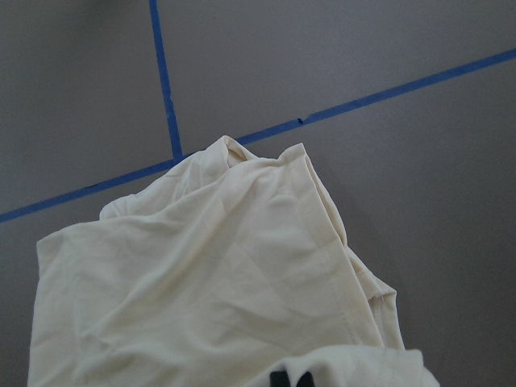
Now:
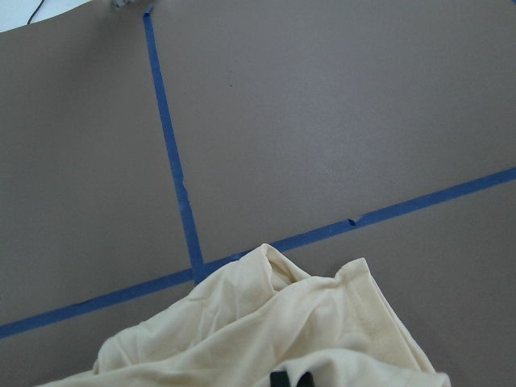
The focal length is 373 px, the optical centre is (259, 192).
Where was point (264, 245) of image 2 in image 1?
[224, 136]
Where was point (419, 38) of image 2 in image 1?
out of view
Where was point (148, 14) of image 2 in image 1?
out of view
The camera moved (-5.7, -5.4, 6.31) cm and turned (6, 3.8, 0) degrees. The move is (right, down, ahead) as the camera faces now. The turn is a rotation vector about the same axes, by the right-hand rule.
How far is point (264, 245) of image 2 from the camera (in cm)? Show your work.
In image 1: (224, 136)
Lens distortion: small
With the camera's turn undone = (224, 136) rotated by (-6, -3.8, 0) degrees = (199, 175)
Disparity in y = 175 - 245 = -70 px
Pixels from centre = 175 - 192 = -17 px
Depth = (focal length * move down - pixels from centre * move ahead) / disparity = (373 * (-5.4) - (-17) * 6.31) / (-70) = (-2014.2 - (-107.27)) / (-70) = -1906.93 / (-70) = 27.2 cm
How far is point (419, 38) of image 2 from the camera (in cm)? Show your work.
In image 1: out of view, so can't triangulate
Estimated depth ~ 38.8 cm
